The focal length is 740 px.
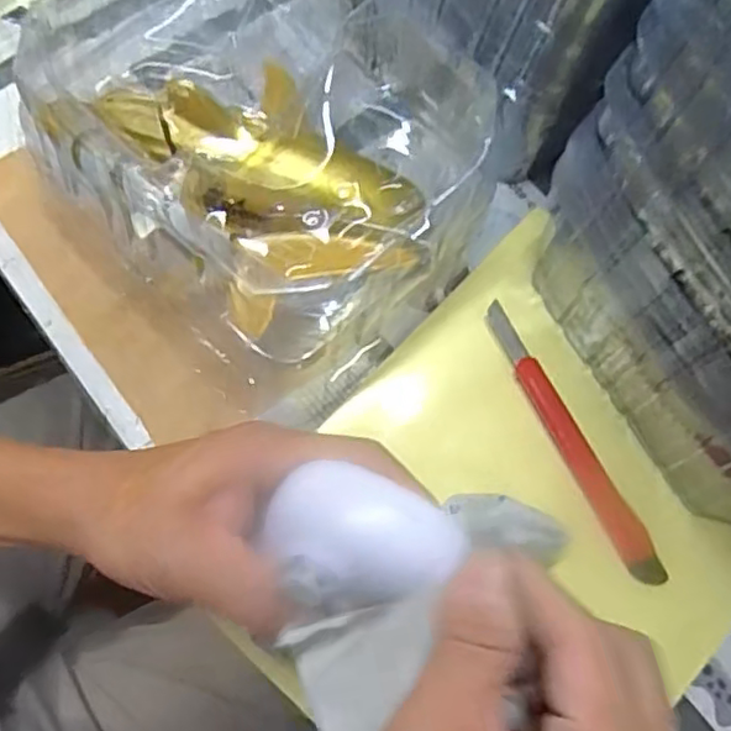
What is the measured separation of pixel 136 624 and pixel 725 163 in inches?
18.34

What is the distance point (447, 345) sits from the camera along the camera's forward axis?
1.306 ft

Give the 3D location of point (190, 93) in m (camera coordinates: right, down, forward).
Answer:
(-0.086, -0.124, 0.355)

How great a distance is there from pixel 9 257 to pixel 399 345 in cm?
21.6

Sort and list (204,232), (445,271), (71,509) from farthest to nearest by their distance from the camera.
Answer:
1. (445,271)
2. (204,232)
3. (71,509)

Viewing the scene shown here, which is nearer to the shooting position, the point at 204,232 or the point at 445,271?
the point at 204,232

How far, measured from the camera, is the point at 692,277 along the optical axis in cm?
31.2

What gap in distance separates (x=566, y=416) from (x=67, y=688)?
1.157 feet

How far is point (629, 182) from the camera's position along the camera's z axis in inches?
12.83

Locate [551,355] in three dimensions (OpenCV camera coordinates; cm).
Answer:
(9.2, -0.1, 40.6)

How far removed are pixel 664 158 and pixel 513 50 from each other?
0.109 m

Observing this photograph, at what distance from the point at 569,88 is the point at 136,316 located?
238 millimetres

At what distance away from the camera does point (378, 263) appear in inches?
13.80

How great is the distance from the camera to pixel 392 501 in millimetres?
258

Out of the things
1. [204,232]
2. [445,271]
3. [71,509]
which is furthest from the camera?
[445,271]

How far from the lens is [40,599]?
517 mm

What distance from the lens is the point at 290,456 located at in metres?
0.279

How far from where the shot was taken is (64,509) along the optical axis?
0.917 feet

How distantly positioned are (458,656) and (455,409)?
0.590 ft

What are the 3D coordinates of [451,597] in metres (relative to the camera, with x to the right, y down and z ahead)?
(0.026, 0.077, 0.237)

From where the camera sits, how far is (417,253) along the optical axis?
13.77 inches
